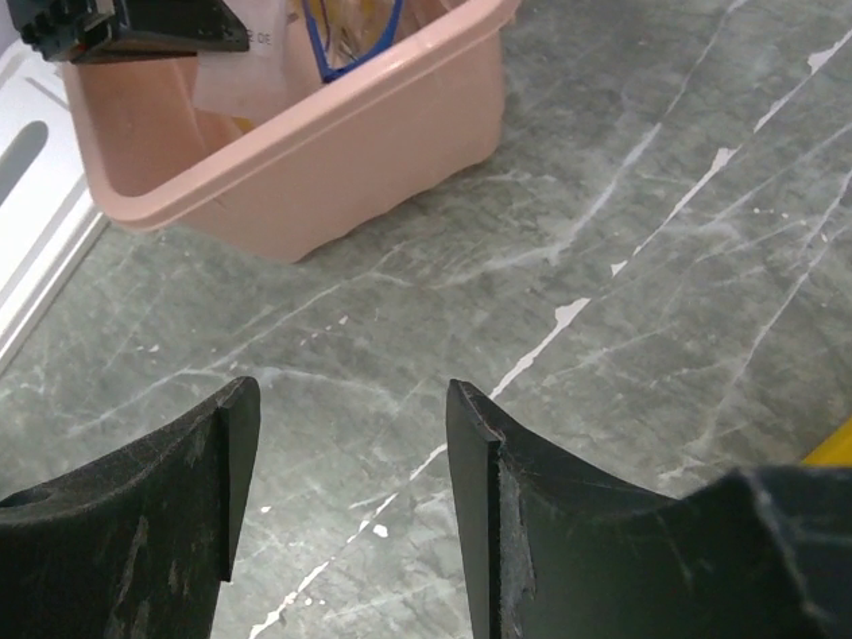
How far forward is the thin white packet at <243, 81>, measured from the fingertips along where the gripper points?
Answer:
Estimated 23.4 cm.
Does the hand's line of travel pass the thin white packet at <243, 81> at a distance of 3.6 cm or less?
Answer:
No.
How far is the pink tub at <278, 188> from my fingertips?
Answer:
Approximately 16.5 cm.
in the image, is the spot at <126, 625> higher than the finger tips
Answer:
No.
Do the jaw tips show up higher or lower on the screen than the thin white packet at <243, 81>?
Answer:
The jaw tips are lower in the image.
